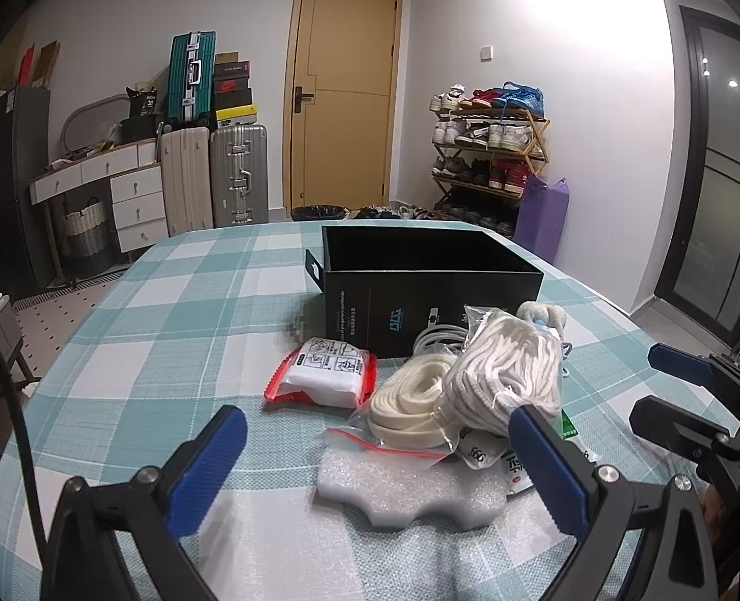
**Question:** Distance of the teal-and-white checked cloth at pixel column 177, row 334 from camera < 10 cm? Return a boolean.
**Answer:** False

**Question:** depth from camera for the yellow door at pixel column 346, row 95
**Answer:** 211.6 cm.

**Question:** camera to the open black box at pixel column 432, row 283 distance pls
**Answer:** 21.9 cm.

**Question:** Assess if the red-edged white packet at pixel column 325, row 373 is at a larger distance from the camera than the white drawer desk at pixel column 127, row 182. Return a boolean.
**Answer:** False

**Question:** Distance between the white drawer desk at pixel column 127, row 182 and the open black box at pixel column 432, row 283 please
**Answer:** 196.8 cm.

